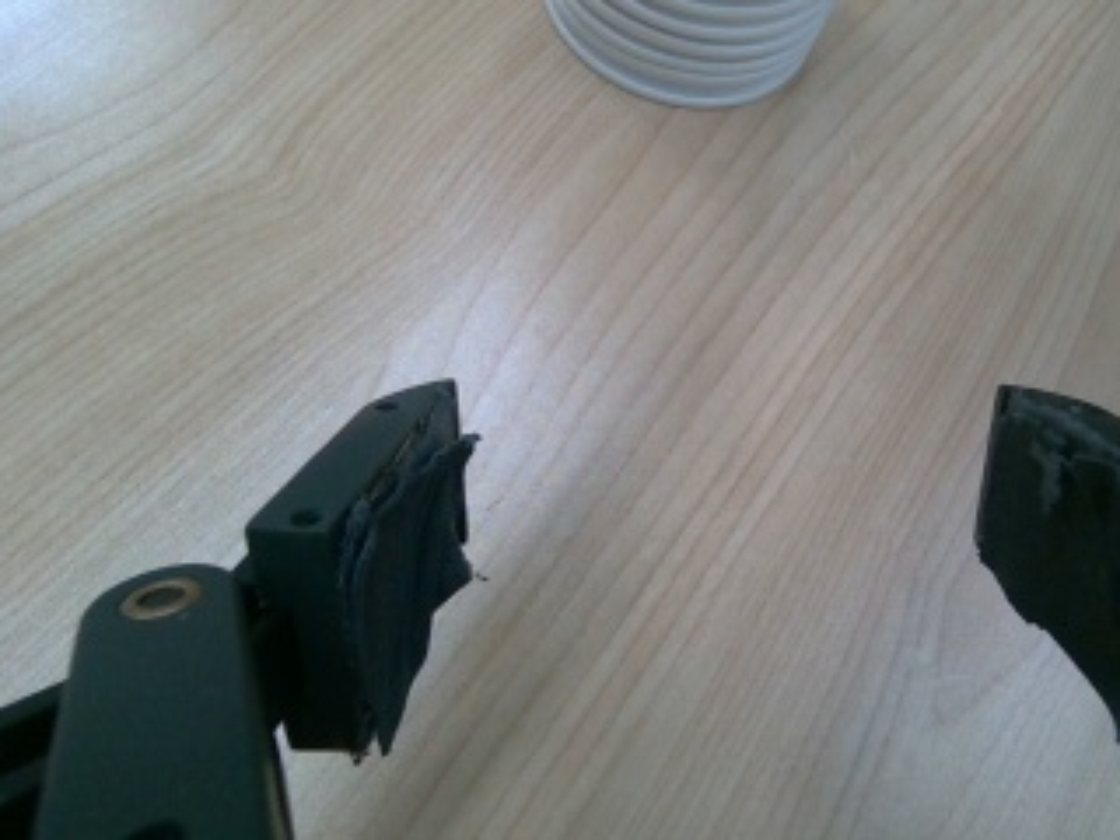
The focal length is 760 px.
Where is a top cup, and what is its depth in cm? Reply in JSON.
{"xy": [701, 54], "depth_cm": 16.8}
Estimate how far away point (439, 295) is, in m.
0.16
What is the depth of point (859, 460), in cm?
16.2
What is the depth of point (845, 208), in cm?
18.4
